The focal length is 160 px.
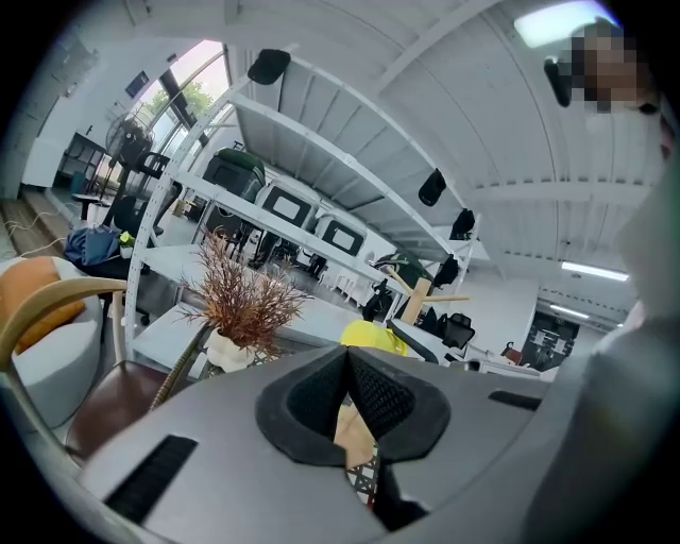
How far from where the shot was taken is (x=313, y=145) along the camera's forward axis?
0.613 meters

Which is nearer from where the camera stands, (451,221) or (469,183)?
(451,221)

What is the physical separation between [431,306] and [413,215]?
2.143 feet

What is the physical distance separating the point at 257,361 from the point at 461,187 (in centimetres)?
273.9

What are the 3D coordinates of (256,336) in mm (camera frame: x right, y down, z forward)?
(-165, 127, 267)

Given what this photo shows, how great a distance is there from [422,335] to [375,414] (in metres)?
0.133

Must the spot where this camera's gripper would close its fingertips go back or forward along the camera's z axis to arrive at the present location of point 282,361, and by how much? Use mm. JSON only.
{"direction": "back", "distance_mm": 29}

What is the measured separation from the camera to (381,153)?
1017 millimetres

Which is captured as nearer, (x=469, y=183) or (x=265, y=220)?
(x=265, y=220)

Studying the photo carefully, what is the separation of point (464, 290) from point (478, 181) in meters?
3.288

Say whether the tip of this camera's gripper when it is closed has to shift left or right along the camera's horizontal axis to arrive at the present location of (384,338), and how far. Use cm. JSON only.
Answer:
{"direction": "right", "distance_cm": 4.0}

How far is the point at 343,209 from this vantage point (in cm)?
130.0

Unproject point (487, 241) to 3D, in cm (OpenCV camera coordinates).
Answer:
(280.6, -53.8, 250.6)

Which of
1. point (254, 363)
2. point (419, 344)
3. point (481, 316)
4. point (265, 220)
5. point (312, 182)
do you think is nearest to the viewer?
point (419, 344)

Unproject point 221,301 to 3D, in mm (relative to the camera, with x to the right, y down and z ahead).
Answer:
(-197, 52, 219)

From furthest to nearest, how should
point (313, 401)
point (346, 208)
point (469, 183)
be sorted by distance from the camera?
point (469, 183)
point (346, 208)
point (313, 401)

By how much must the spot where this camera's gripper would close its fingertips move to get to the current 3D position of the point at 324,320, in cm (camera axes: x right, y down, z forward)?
(-12.2, 25.0, 80.8)

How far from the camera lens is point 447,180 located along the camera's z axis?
94.7 cm

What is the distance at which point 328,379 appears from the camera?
0.083 m

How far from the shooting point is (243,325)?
0.241m

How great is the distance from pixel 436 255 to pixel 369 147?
1.060 metres

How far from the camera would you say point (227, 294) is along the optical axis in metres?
0.223

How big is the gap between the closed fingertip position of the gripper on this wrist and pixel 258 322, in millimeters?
221

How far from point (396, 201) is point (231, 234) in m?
1.775

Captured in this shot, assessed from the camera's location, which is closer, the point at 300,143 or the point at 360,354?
the point at 360,354

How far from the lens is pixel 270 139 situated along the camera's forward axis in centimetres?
71.4

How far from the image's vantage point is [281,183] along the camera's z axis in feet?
2.383
